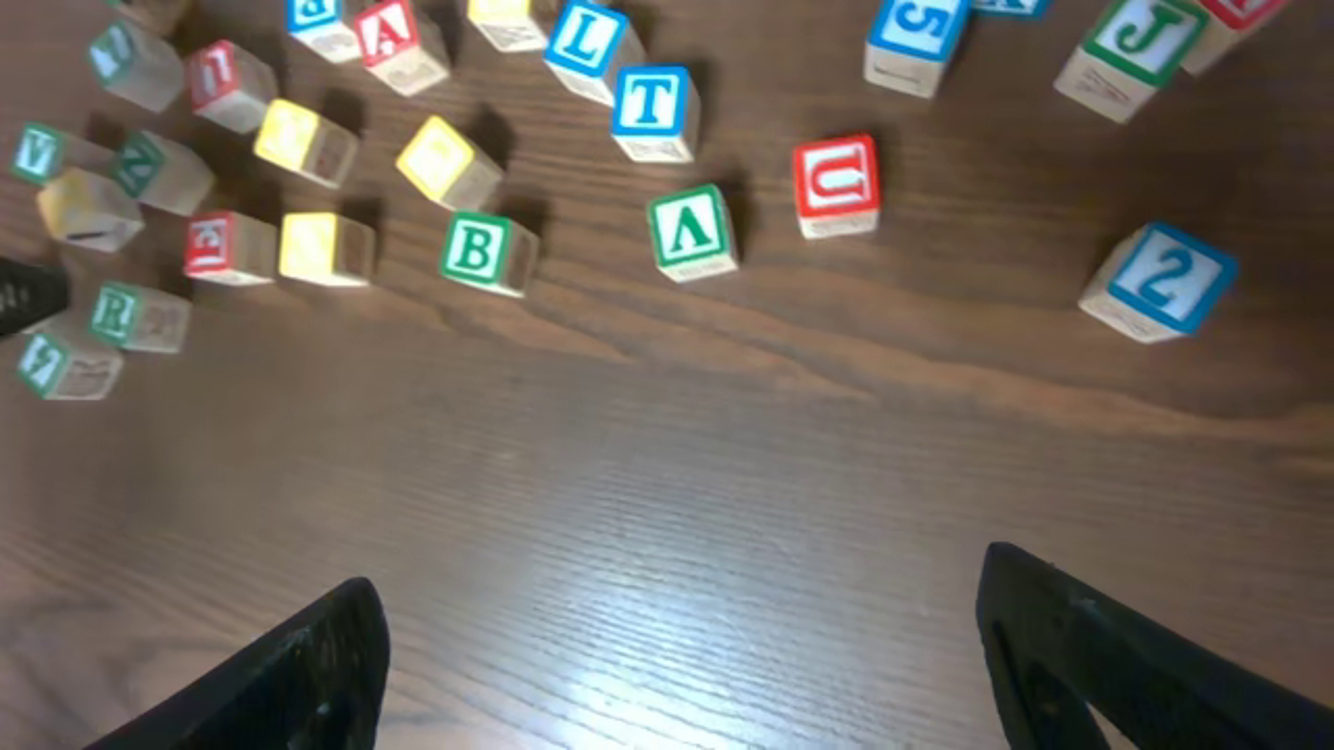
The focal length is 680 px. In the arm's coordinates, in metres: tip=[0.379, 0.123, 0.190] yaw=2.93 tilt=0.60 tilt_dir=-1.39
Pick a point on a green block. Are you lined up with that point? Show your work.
Green block: pixel (1147, 32)
Spot straight below the gripper: (779, 509)
Offset right in the image ≈ 0.132 m
Offset up in the image ≈ 0.171 m
Image right, in the arm's axes = (cos(yaw), sin(yaw)) = (cos(2.93), sin(2.93)) = (-0.978, 0.210)
Image up, in the arm's axes = (-sin(yaw), cos(yaw)) = (-0.210, -0.978)
Move = offset right · image right + offset up · image up = 0.132 · (-0.978, 0.210) + 0.171 · (-0.210, -0.978) = (-0.165, -0.140) m
Goal = tip + move = (0.379, 0.123) + (-0.165, -0.140) = (0.214, -0.017) m
Distance to move = √((-0.165)² + (-0.140)²) = 0.216 m
Lined up (within 0.02 m)? 0.216 ≥ 0.02, so no
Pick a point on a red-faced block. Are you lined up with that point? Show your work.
Red-faced block: pixel (836, 176)
Spot straight below the gripper: (779, 509)
Offset right in the image ≈ 0.026 m
Offset up in the image ≈ 0.128 m
Image right, in the arm's axes = (cos(yaw), sin(yaw)) = (cos(2.93), sin(2.93)) = (-0.978, 0.210)
Image up, in the arm's axes = (-sin(yaw), cos(yaw)) = (-0.210, -0.978)
Move = offset right · image right + offset up · image up = 0.026 · (-0.978, 0.210) + 0.128 · (-0.210, -0.978) = (-0.052, -0.120) m
Goal = tip + move = (0.379, 0.123) + (-0.052, -0.120) = (0.327, 0.003) m
Distance to move = √((-0.052)² + (-0.120)²) = 0.131 m
Lined up (within 0.02 m)? 0.131 ≥ 0.02, so no
